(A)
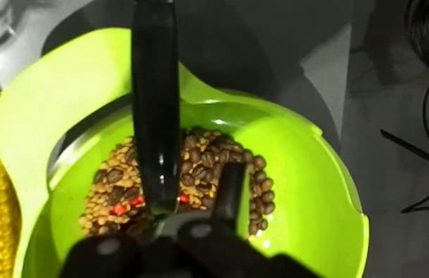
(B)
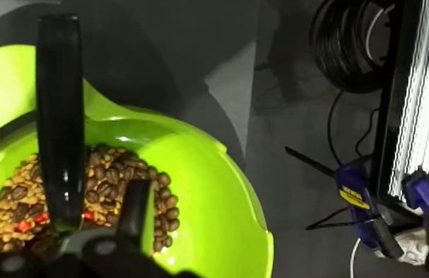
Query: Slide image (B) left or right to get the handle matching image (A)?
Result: right
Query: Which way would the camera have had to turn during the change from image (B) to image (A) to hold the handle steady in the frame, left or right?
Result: right
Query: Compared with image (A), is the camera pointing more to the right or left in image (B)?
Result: right
